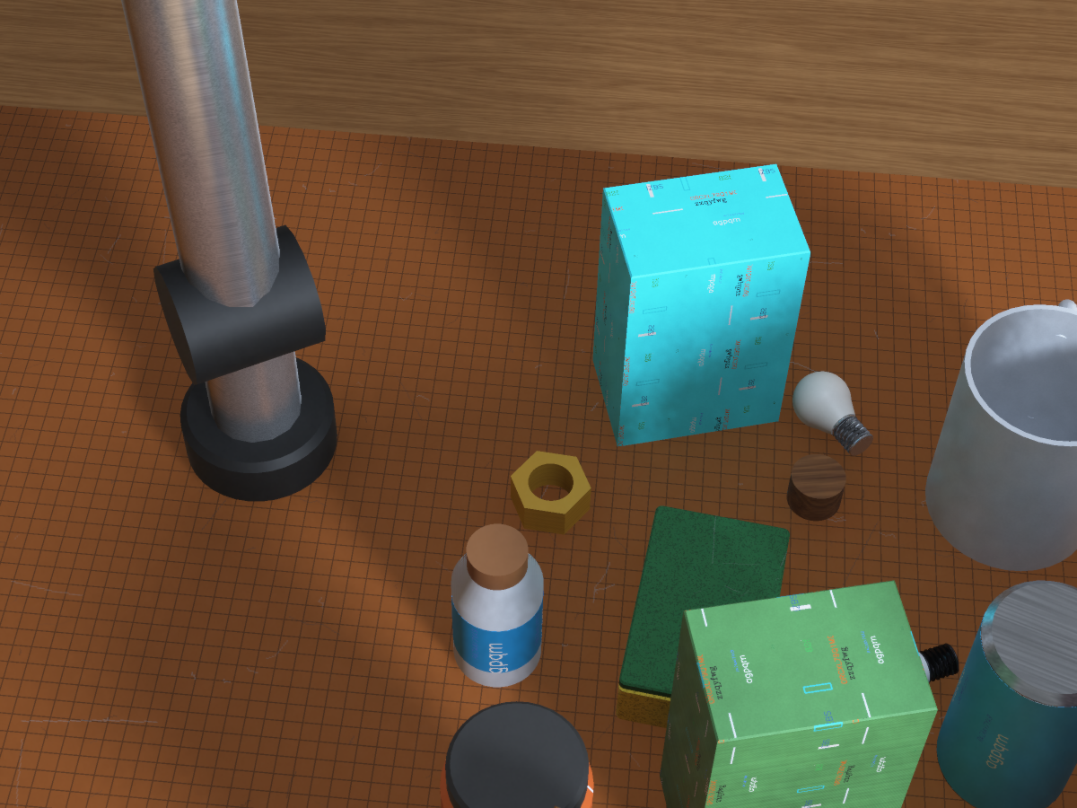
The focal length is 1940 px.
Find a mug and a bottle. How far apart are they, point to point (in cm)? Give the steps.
Mug: pixel (1002, 467), depth ~ 98.4 cm
Bottle: pixel (497, 608), depth ~ 94.4 cm
Gap in the image plane ~ 26.4 cm
Depth gap = 98.4 - 94.4 = 4.0 cm
Distance = sqrt(gap in the image plane**2 + depth gap**2) = sqrt(26.4**2 + 4.0**2) = 26.7 cm
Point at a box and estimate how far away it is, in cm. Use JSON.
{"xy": [696, 303], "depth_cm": 100.4}
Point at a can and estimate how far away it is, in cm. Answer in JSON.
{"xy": [1016, 702], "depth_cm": 87.5}
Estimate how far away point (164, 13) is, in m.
0.831
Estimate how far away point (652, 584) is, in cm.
99.3
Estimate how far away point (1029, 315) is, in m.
1.013
